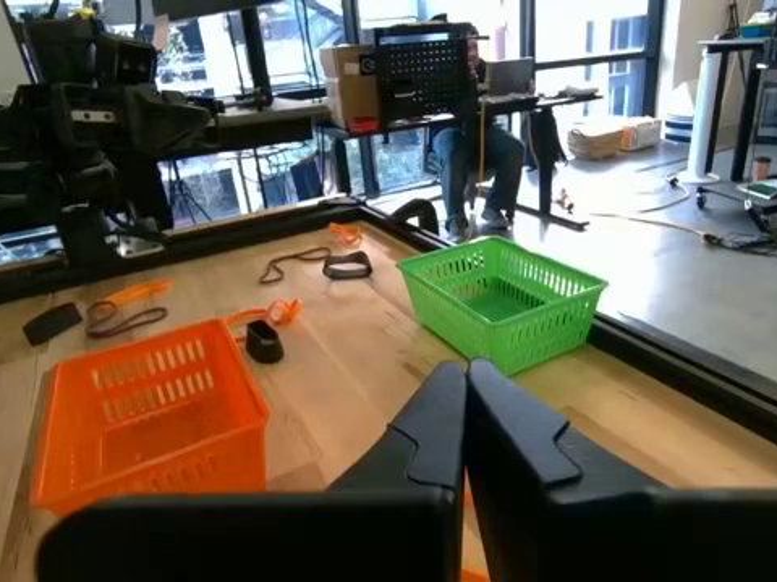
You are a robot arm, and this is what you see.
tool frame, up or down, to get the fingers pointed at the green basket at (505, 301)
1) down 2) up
1

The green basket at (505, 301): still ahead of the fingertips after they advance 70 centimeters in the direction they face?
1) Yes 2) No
2

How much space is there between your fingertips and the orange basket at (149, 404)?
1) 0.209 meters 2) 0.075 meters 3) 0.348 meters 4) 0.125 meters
3

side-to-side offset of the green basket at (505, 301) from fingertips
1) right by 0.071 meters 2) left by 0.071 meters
1

